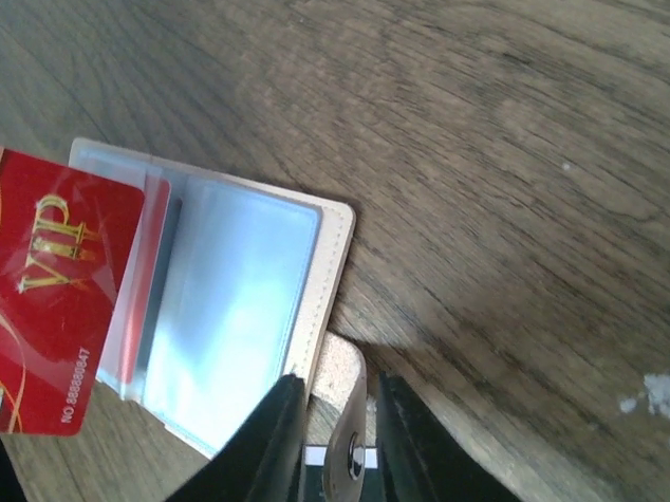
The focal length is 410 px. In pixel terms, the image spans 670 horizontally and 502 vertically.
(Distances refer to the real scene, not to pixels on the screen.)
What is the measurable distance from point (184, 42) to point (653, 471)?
212 millimetres

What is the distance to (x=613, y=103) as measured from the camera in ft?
0.328

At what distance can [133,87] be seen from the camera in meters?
0.190

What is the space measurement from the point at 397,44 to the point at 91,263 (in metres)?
0.114

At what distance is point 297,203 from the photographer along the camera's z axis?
13.8cm

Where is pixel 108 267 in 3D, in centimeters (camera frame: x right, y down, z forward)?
(-6.9, 0.5, 12.4)

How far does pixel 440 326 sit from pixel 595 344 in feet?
0.125

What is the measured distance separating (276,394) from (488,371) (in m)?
0.064

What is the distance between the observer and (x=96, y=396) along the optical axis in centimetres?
19.5

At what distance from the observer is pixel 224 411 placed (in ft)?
0.486

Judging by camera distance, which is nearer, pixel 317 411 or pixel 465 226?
pixel 317 411

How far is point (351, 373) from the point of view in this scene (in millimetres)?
127

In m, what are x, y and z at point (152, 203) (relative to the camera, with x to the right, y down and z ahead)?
(-0.072, -0.019, 0.161)

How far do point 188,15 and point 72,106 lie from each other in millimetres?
89

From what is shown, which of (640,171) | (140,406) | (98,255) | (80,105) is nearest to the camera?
(640,171)

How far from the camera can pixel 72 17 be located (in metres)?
0.217

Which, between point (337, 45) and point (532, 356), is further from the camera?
point (337, 45)

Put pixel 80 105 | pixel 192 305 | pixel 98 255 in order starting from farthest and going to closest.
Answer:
pixel 80 105 → pixel 192 305 → pixel 98 255

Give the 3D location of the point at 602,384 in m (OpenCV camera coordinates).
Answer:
(0.065, 0.032, 0.099)

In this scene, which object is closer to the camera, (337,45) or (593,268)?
(593,268)

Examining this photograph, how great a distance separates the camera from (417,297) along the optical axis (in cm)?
12.2

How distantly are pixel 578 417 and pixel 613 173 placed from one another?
61 millimetres

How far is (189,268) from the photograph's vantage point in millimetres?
157
